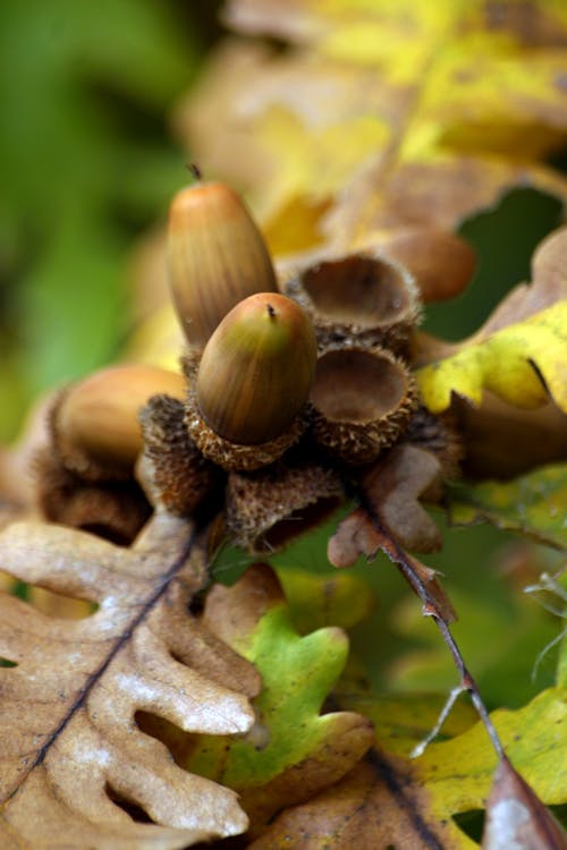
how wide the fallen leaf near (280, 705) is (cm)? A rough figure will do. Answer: Maybe 3 cm.
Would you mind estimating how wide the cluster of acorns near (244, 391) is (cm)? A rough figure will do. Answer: The cluster of acorns near (244, 391): about 6 cm.
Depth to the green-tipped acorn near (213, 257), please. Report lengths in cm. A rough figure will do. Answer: Estimated at 24 cm.
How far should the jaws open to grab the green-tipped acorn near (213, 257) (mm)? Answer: Around 14 mm, I'd say.
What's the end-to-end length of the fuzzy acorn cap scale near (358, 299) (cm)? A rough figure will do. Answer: Looks like 2 cm.
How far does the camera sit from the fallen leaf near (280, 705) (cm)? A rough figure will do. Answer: It's roughly 23 cm from the lens.
